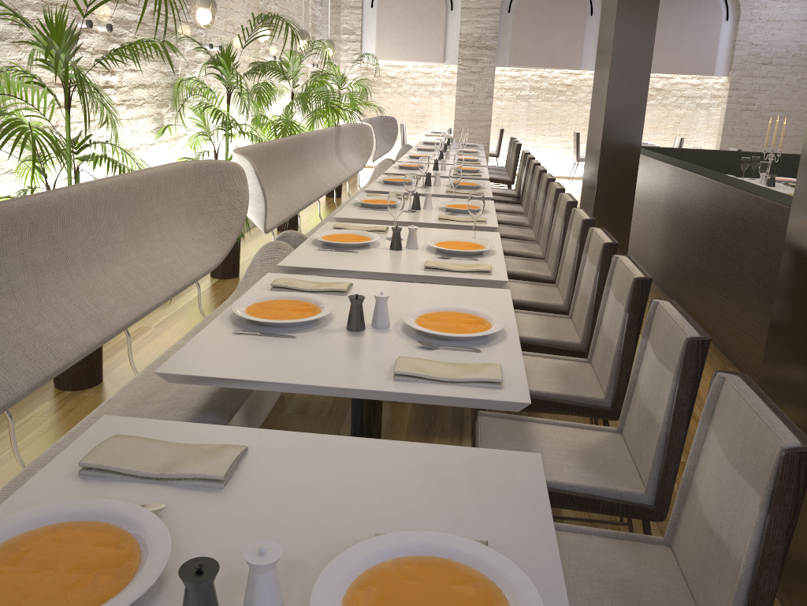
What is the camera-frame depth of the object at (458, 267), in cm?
291.0
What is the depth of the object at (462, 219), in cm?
403.2
